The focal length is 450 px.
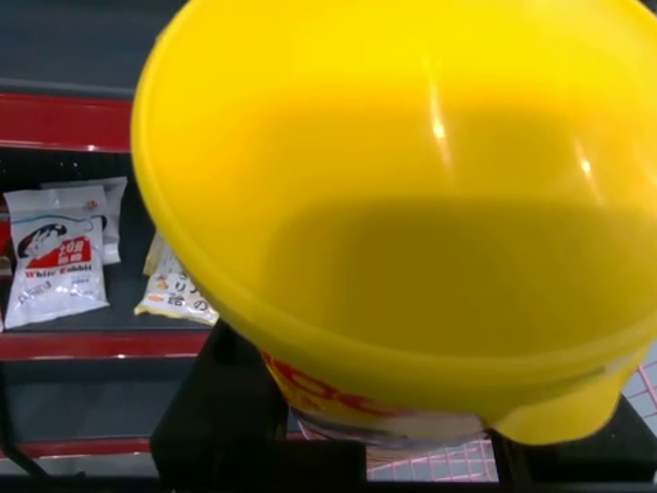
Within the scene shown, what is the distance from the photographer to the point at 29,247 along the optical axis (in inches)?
27.15

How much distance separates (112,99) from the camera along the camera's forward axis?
351 mm

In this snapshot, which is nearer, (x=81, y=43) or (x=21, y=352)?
(x=81, y=43)

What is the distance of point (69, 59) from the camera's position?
371 mm

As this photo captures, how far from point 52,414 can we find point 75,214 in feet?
1.655

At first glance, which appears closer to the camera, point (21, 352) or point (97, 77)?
point (97, 77)

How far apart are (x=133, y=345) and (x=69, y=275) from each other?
14.2cm

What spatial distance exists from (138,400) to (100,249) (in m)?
0.442

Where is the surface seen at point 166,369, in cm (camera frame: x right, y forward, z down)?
(-36.9, 103.4, 27.9)

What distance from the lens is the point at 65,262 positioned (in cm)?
68.9

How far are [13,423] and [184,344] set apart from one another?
0.549 m

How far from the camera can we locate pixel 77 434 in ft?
3.119

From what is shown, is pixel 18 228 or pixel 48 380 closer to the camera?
pixel 18 228

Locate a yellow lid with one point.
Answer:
(440, 206)

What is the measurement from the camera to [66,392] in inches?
39.00

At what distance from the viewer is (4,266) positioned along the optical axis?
68.8 centimetres

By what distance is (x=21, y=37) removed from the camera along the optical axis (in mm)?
385

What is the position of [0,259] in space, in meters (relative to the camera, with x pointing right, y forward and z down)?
(-0.490, 0.685, 0.020)
